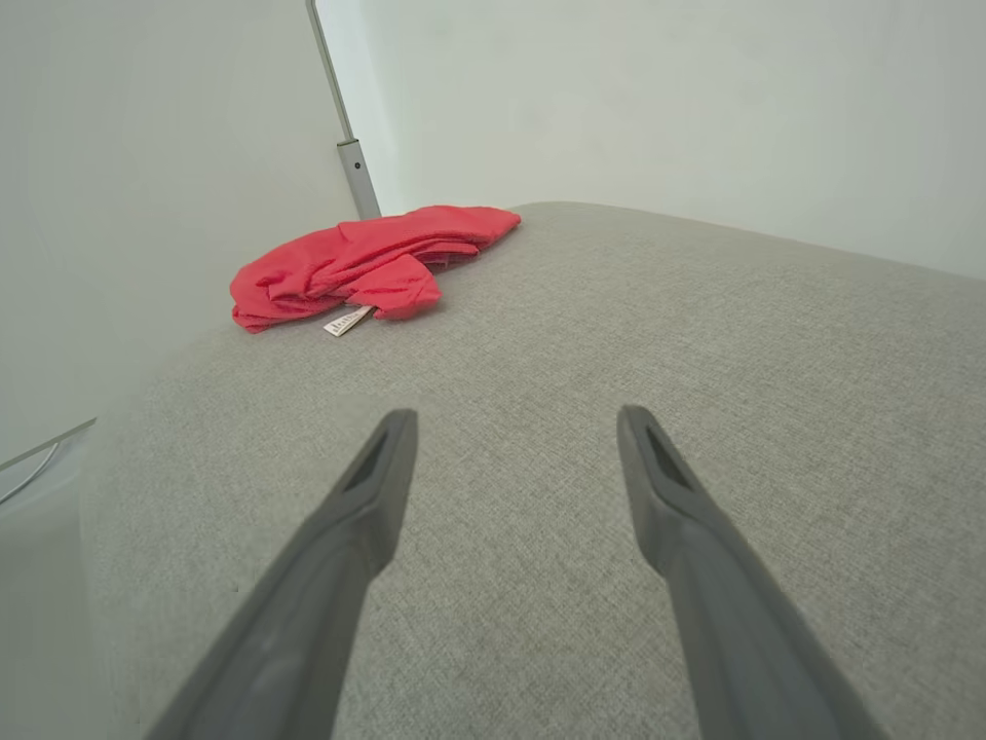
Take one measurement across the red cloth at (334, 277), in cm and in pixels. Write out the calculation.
Real span ~ 18.9 cm
Endpoints: (233, 297), (478, 250)
Span in the image = sqrt((478 - 233)**2 + (297 - 250)**2) = 249 px
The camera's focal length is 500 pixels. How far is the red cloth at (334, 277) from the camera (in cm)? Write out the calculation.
Depth = focal length * real span / span in the image = 500 * 18.9 / 249 = 38.0 cm
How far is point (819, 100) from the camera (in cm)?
44.0
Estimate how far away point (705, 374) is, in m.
0.227
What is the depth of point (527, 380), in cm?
25.4
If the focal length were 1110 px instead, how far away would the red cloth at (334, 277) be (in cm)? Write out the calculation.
Depth = focal length * real span / span in the image = 1110 * 18.9 / 249 = 84.3 cm
